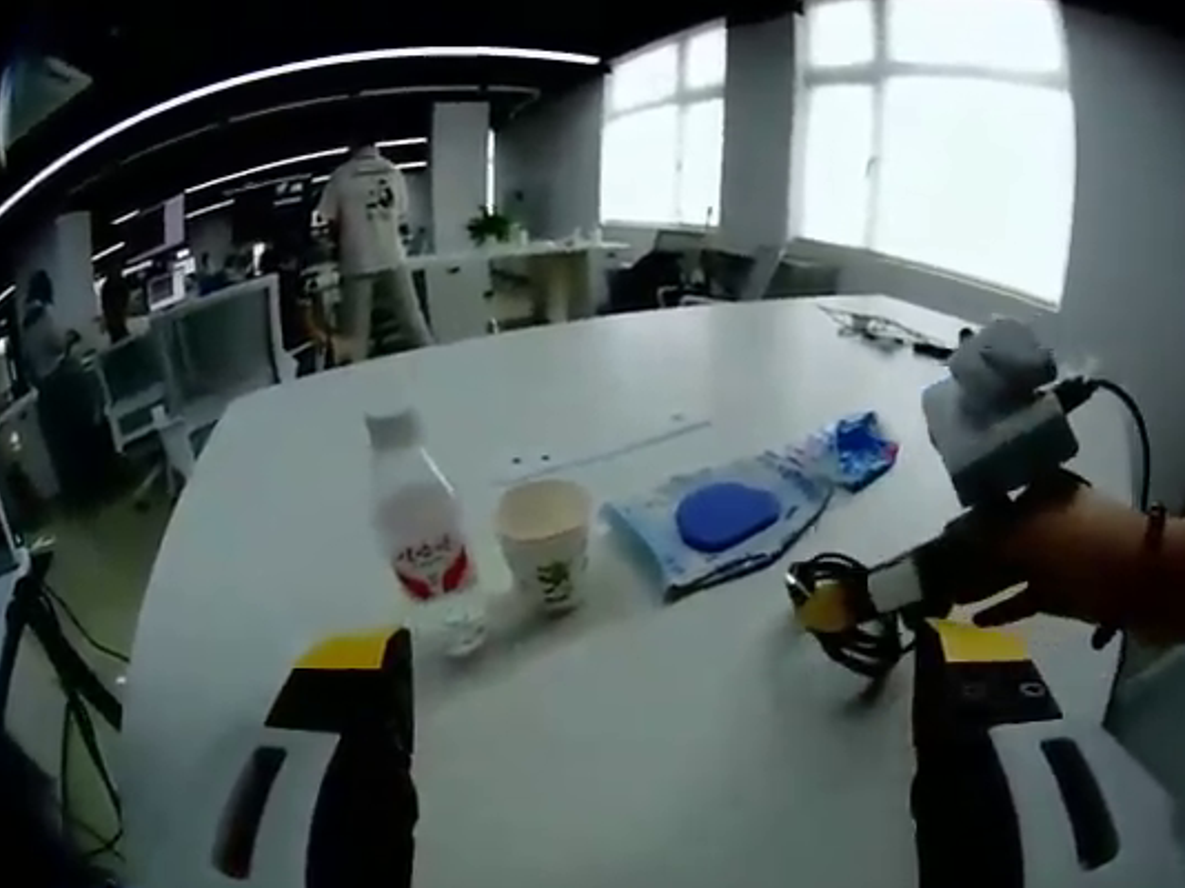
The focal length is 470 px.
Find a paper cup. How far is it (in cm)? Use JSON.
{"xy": [544, 518], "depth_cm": 31.6}
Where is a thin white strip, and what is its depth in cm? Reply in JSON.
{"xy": [500, 52], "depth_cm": 282.0}
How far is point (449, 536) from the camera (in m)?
0.24
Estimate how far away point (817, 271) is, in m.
2.31
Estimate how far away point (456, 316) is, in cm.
285.0
